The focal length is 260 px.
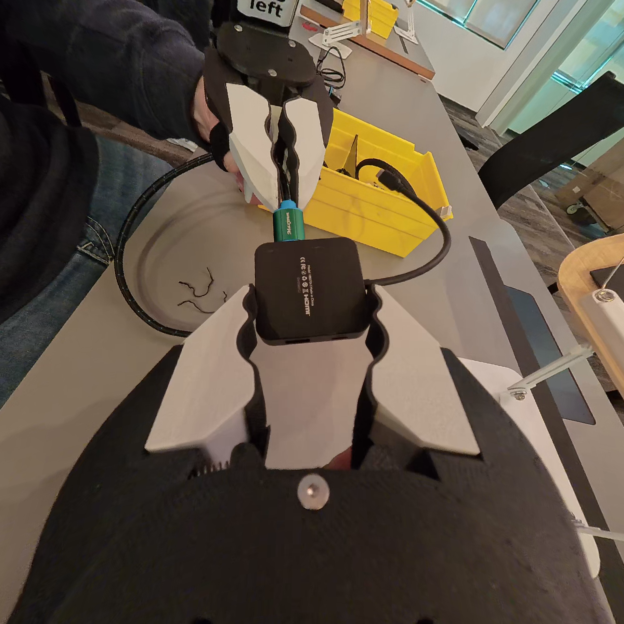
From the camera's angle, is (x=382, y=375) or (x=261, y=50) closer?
(x=382, y=375)

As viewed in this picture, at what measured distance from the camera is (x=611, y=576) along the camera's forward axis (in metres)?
0.280

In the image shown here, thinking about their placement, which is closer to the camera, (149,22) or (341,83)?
(149,22)

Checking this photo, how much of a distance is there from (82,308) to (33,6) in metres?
0.269

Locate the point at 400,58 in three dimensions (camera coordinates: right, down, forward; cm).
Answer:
(46.0, -131.8, 135.9)

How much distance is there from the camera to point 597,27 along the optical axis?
10.726 feet

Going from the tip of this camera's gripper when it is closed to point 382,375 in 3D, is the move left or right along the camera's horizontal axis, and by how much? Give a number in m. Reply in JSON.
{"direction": "right", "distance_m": 0.021}

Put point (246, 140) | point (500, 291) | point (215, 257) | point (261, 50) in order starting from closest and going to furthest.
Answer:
point (246, 140), point (261, 50), point (215, 257), point (500, 291)

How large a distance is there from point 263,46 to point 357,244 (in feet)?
0.949

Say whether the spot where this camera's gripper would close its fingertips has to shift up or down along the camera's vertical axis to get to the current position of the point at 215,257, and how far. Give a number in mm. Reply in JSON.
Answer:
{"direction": "up", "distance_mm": 56}

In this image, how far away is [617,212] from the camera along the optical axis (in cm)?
270.1

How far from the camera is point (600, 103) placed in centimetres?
87.8

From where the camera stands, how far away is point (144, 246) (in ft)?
1.021

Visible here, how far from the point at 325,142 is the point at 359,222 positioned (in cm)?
22.9

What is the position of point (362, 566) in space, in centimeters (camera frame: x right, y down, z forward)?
(0.8, 4.0, 4.1)

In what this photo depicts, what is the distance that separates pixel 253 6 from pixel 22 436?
13.87 inches

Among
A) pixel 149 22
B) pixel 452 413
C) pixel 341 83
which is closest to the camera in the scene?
pixel 452 413

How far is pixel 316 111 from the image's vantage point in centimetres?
19.6

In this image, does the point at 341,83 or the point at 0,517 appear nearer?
the point at 0,517

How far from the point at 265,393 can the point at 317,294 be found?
0.532 ft

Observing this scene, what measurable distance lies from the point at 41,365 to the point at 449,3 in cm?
540.4

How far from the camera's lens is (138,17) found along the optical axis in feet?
0.743

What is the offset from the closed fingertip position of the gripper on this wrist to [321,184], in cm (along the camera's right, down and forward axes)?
(1.3, -16.1, 20.9)

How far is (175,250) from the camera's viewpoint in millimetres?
323

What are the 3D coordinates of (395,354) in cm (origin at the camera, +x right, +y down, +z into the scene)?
(2.8, 1.4, 8.7)

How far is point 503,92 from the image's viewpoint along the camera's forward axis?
3792 millimetres

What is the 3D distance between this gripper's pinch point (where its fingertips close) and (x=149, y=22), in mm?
279
